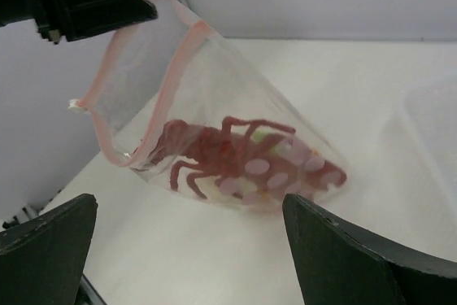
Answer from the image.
Along the gripper's pointing direction, would the red lobster lie beyond a 24 centimeters advance?
Options: No | Yes
No
Quick one: lateral offset from the jaws to the red lobster?
Options: 10.1 centimeters to the left | 10.1 centimeters to the right
10.1 centimeters to the right
